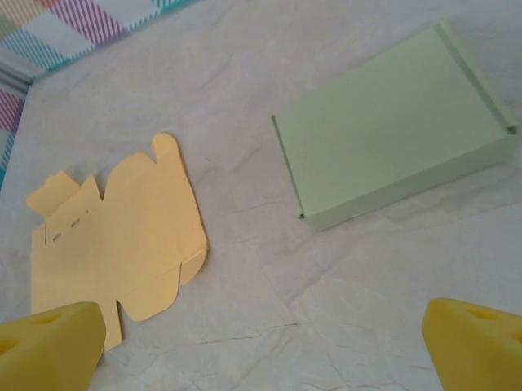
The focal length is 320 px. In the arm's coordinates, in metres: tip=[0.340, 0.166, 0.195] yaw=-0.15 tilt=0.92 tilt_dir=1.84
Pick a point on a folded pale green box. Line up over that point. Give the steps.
Folded pale green box: at (391, 130)
Where the gripper would land: (374, 314)
Offset right in the picture ≈ 0.035 m
Offset up in the picture ≈ 0.125 m
Picture right, in the arm's axes = (cos(yaw), sin(yaw)) = (cos(-0.15), sin(-0.15)) = (0.989, -0.149)
Picture up, in the arm's axes = (-sin(yaw), cos(yaw)) = (0.149, 0.989)
Move = offset right × picture right + offset up × picture up = 0.035 × (0.989, -0.149) + 0.125 × (0.149, 0.989) = (0.053, 0.118) m
New position = tip + move = (0.340, 0.166) + (0.053, 0.118) = (0.393, 0.284) m
Distance to move = √(0.053² + 0.118²) = 0.129 m
Lined up before moving (within 0.02 m)? 0.129 ≥ 0.02, so no
